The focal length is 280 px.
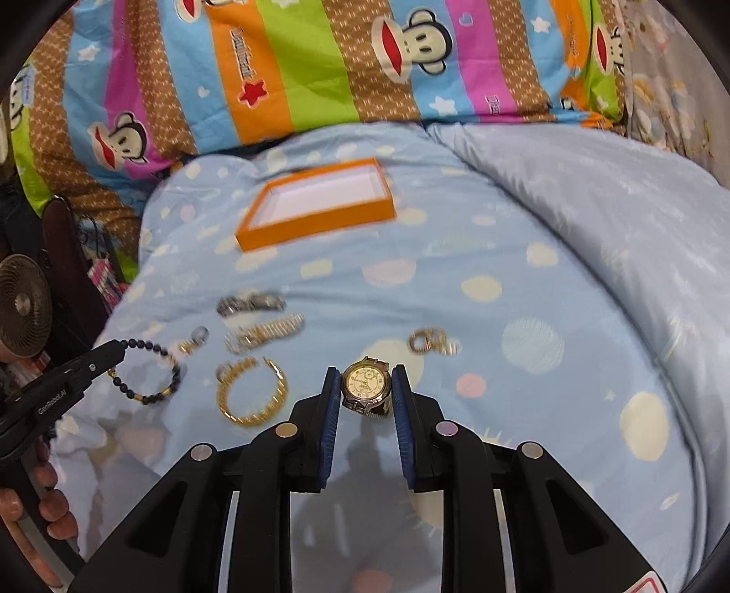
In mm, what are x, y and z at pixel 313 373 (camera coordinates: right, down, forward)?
(-38, 47, 197)

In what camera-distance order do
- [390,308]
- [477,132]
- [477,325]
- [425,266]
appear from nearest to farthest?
[477,325] → [390,308] → [425,266] → [477,132]

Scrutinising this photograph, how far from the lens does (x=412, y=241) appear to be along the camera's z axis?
0.292 m

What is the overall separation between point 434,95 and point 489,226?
1.571 feet

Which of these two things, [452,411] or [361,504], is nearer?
[361,504]

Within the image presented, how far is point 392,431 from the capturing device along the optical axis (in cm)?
15.6

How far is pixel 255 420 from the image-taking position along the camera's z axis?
172 millimetres

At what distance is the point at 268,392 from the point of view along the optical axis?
7.51 inches

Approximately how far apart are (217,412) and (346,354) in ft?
0.367

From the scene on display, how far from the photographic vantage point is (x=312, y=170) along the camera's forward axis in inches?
18.50

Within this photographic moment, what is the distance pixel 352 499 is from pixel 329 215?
29.3cm

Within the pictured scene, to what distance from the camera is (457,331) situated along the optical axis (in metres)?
0.198

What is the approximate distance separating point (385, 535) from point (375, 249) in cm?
25.3

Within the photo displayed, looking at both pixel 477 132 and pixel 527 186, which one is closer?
pixel 527 186

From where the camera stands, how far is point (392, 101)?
1.747 ft

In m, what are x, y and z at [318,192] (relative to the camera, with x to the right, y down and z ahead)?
(-0.083, -0.196, 0.452)

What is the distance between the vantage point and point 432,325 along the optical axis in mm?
206

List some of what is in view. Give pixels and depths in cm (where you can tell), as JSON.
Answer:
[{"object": "beaded bracelet", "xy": [146, 370]}, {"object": "bed", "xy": [525, 256], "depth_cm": 24.3}, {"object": "gold-faced watch", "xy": [367, 386], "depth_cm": 11.8}]
